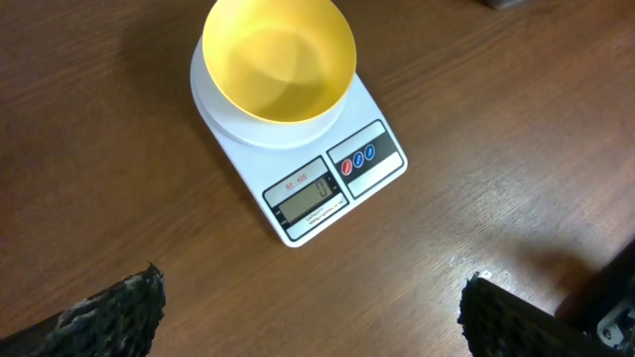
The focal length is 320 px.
Input: Does reaching the pale yellow bowl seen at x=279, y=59 mean moving the hand left or right?
Output: left
Input: How far is the pale yellow bowl displaced vertically from the end effector's aim, in the end effector frame? Measure in inches. Digits only. Use signs: + is up.
Output: +1.6
Input: Work out how far the white scale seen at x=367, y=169 is from the camera's viewpoint. Measure in inches. Digits only.
Output: 12.8
Input: Right or left: which way to slide the gripper toward the white scale?
Output: right
Input: Please estimate how far the pale yellow bowl lies ahead of the gripper tips along its pointing axis. Measure in inches. Digits only.
Output: 9.4
